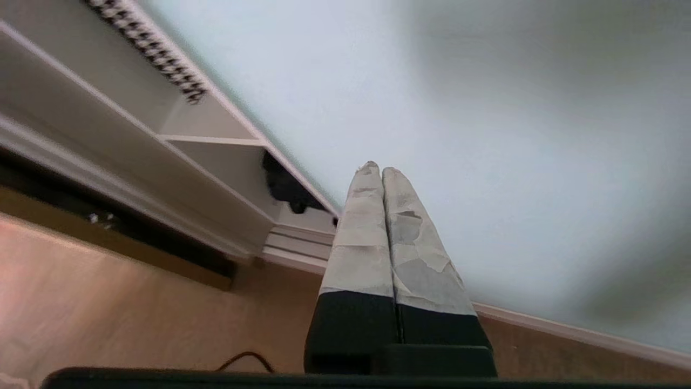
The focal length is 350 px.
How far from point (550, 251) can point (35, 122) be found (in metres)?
0.783

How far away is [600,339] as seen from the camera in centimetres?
70.6

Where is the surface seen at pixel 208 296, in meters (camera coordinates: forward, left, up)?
(1.139, 0.456, -0.331)

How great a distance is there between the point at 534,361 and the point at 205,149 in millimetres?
891

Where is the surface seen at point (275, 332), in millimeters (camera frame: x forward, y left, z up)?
(1000, 206, -394)

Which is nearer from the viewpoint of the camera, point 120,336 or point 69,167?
point 69,167

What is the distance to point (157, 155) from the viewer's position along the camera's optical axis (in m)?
0.731

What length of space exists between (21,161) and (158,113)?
0.878ft

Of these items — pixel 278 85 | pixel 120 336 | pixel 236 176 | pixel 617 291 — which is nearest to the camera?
pixel 278 85

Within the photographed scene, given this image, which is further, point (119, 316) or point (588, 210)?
point (119, 316)

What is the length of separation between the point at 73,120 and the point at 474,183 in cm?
66.0

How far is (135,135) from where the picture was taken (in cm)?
68.6

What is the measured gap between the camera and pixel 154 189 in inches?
29.13

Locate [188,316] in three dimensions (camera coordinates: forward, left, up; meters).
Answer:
(1.129, 0.519, -0.393)

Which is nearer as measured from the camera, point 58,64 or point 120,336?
point 58,64

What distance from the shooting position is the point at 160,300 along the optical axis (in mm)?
1196

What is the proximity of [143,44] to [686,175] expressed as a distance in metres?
0.732

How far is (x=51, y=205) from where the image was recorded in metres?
0.685

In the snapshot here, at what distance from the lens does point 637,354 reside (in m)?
0.699

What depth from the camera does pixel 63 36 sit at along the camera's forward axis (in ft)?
1.811

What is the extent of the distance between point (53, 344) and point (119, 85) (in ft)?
3.974

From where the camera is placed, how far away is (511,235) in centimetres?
41.7

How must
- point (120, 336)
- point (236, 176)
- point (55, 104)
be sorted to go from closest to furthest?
point (55, 104), point (236, 176), point (120, 336)
